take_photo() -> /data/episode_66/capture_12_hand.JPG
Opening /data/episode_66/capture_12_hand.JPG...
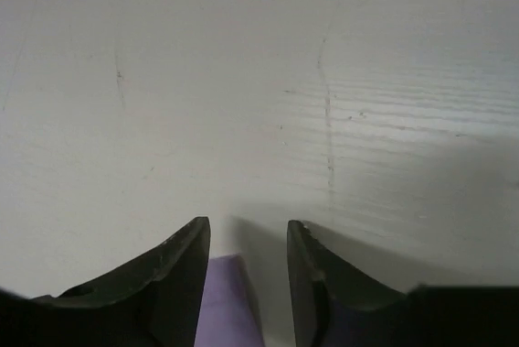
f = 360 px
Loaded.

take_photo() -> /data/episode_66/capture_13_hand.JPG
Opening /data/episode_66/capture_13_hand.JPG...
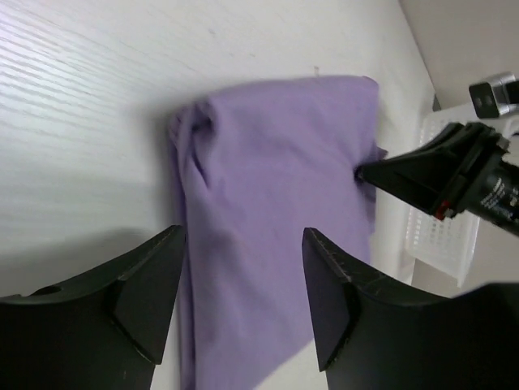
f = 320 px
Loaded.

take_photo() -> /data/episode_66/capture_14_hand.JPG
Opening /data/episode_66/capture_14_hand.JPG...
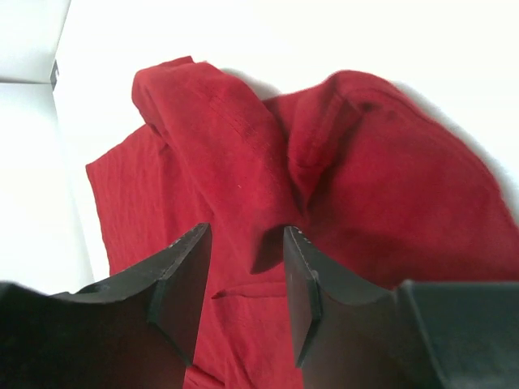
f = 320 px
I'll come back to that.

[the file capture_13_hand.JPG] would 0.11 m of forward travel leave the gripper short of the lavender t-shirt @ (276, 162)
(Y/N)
N
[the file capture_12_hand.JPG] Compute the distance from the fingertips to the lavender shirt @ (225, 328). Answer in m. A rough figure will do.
It measures 0.05 m.
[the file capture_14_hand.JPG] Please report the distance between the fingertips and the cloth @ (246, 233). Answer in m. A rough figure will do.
Around 0.02 m, I'd say.
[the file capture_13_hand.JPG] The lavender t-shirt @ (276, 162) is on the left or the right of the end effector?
My answer: right.
